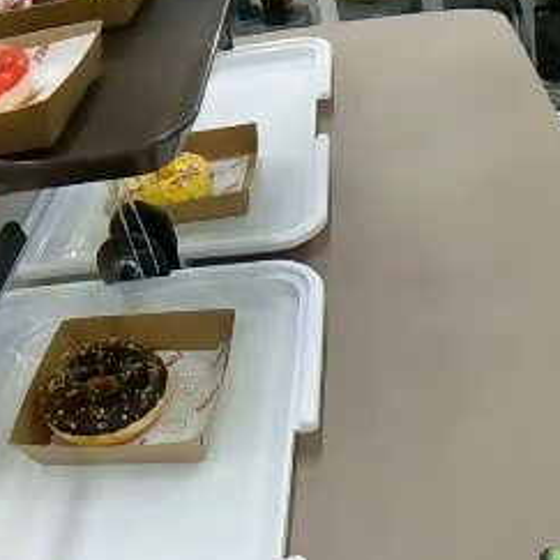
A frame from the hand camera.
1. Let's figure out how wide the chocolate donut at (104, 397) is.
8.9 cm.
